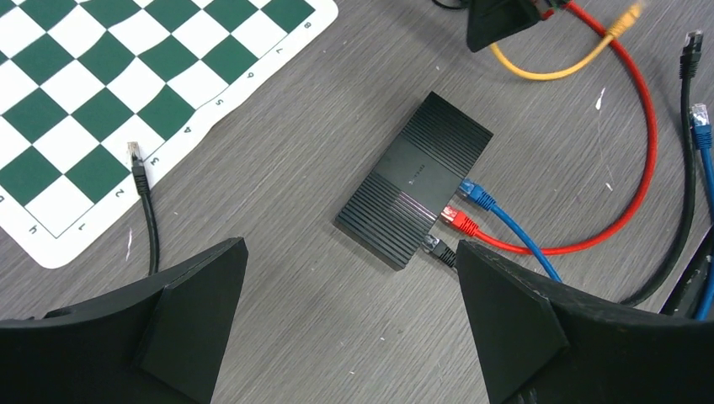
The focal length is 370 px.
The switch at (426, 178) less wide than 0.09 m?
yes
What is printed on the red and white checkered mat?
The checkered mat is green and white, not red and white, and it has small characters along its border.
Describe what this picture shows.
A gripper looks down on a grey wood-grain surface with a black network box, several coloured cables and part of a checkered mat.
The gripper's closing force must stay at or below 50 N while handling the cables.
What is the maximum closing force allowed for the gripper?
The maximum closing force is 50 N.
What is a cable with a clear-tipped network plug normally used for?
Connecting devices to a wired network
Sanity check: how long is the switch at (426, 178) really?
I make the switch at (426, 178) about 0.141 m.
